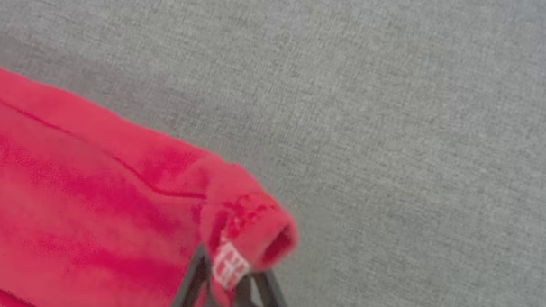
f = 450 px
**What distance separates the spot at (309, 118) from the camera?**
I'd estimate 21.2 centimetres.

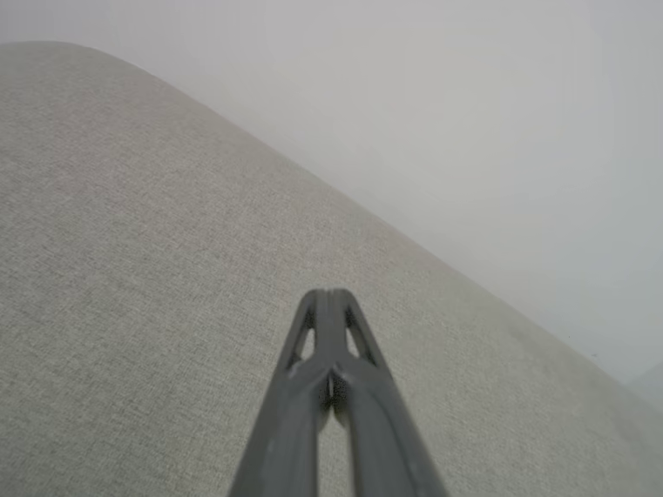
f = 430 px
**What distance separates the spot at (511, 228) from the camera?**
I'd estimate 67.0 centimetres.

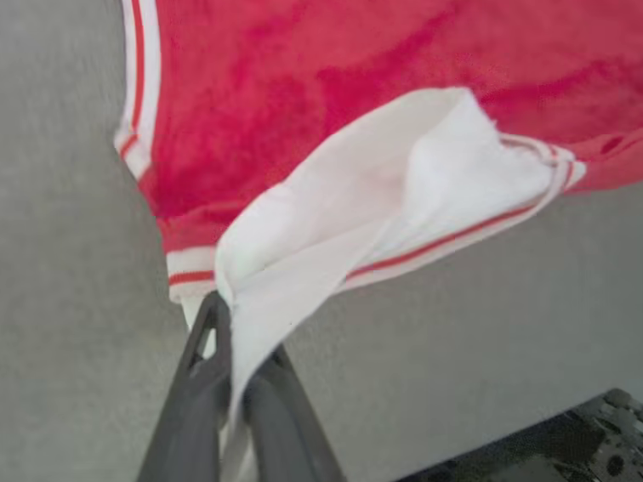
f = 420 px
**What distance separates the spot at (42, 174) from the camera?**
I'd estimate 16.3 centimetres.

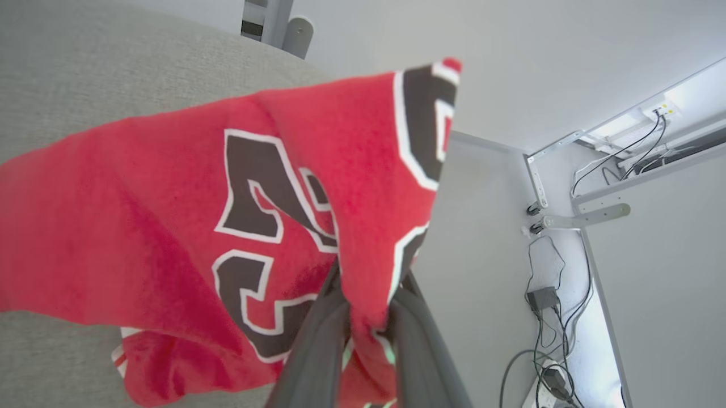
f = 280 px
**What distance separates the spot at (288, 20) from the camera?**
I'd estimate 45.8 centimetres.

